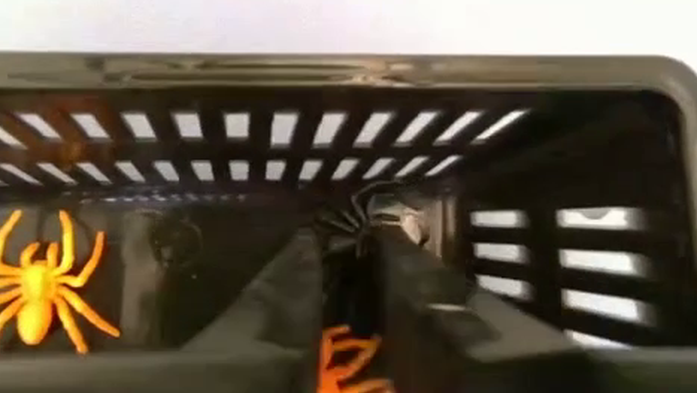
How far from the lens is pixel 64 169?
0.09 meters

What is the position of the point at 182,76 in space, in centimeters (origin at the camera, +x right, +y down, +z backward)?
(-2.1, -1.5, -6.0)

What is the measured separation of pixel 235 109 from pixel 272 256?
49mm

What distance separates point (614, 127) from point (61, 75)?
0.07 m

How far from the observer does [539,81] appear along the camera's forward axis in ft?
0.21

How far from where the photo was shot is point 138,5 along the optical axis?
0.10 m

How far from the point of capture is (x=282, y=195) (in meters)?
0.11

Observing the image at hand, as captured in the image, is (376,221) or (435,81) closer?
(435,81)

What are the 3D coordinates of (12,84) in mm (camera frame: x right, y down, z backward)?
(-42, -14, -56)

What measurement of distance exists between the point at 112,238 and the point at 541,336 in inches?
3.39

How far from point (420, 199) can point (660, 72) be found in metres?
0.06

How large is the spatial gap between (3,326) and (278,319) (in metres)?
0.07

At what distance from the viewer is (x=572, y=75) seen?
6.5cm

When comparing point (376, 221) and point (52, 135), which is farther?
point (376, 221)

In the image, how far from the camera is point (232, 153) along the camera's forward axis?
0.282 ft

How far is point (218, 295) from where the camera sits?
0.11m

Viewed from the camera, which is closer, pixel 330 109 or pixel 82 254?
pixel 330 109

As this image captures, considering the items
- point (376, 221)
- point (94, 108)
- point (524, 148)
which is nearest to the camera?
point (94, 108)

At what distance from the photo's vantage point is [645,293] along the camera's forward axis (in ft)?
0.22

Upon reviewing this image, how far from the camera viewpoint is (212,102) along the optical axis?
0.214ft

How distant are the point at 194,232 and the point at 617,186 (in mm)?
80

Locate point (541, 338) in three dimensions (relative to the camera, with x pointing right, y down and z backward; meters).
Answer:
(0.024, 0.018, -0.065)

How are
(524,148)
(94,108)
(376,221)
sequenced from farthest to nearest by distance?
(376,221), (524,148), (94,108)
